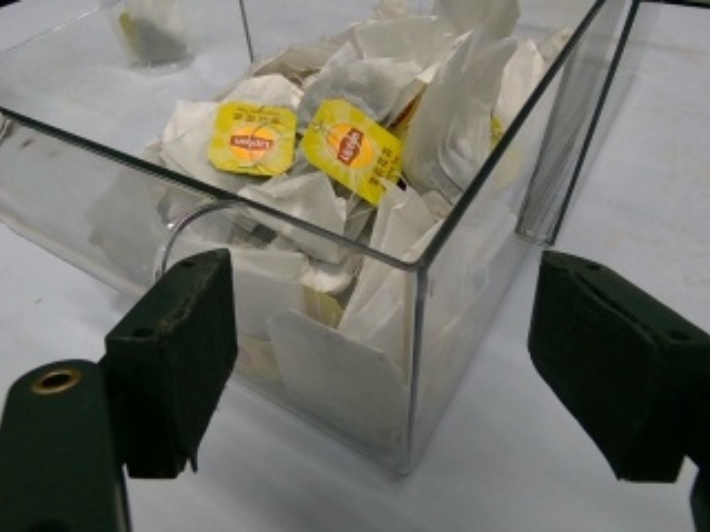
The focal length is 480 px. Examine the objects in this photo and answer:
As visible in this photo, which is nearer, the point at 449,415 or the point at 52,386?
the point at 52,386

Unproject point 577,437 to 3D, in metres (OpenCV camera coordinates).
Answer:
(0.070, 0.054, 0.153)

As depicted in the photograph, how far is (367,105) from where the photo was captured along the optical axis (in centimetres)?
16.0

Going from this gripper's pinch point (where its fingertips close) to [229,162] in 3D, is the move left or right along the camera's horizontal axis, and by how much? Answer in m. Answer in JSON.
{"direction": "left", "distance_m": 0.047}

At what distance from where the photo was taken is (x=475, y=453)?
0.151 m

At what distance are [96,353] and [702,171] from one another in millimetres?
288

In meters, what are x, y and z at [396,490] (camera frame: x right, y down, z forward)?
(0.012, 0.067, 0.144)

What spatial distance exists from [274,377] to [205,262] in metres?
0.054

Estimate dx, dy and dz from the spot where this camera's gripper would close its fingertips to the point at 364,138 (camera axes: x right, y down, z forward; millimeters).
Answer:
(-3, -47, 41)

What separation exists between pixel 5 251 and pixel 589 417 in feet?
0.837

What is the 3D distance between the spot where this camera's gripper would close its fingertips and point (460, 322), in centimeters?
1.9

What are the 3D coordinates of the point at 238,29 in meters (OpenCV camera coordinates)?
(-0.053, -0.108, 0.219)

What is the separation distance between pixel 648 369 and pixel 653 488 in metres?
0.099

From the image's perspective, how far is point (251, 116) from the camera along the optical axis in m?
0.170

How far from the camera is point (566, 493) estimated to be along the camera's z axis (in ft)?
0.465

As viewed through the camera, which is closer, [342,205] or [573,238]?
[342,205]

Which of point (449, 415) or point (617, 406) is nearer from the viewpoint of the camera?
point (617, 406)

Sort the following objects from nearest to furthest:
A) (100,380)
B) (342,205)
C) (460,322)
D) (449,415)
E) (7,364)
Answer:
(100,380)
(460,322)
(342,205)
(449,415)
(7,364)

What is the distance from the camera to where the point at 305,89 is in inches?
6.74

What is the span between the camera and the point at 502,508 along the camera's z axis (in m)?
0.139

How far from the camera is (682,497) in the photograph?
13.9cm

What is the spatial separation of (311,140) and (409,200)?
0.121 feet

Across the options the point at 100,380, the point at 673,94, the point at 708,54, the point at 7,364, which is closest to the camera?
the point at 100,380

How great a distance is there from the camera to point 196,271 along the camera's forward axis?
0.084 metres

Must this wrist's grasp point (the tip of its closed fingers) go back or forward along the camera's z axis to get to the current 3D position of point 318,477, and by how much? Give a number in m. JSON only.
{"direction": "forward", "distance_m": 0.035}

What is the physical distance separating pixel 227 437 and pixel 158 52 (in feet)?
0.514

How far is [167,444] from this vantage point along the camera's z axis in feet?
0.226
